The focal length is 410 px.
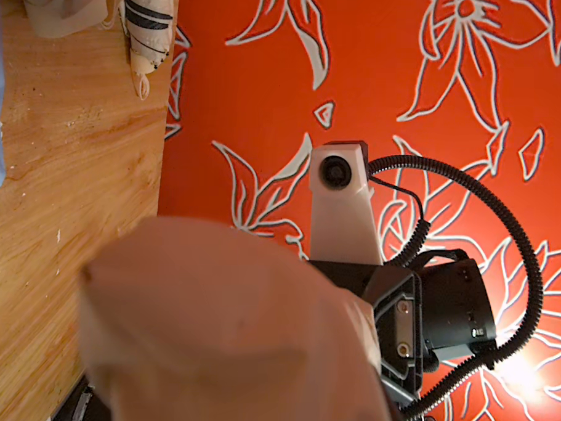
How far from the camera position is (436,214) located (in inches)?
29.69

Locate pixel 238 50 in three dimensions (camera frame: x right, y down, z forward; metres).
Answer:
(-0.072, -0.261, 0.683)

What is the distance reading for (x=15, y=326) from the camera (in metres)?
0.347

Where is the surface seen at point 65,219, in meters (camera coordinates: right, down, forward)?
(-0.197, 0.004, 0.387)

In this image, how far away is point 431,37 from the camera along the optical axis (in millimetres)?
662

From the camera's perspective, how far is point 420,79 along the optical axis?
684 mm

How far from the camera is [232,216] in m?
0.778

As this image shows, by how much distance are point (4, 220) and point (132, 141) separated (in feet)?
0.760

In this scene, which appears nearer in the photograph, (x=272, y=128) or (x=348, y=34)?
(x=348, y=34)

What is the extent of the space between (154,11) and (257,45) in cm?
30.1

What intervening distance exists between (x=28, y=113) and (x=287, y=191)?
502 millimetres

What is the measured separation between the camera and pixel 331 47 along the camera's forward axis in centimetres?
67.4

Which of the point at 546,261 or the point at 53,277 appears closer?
the point at 53,277

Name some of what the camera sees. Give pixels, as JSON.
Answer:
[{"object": "bright glare", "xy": [518, 368]}]

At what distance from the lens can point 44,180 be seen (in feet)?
1.108

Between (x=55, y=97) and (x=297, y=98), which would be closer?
(x=55, y=97)

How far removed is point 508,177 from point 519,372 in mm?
371

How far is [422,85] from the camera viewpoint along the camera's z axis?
0.687 metres
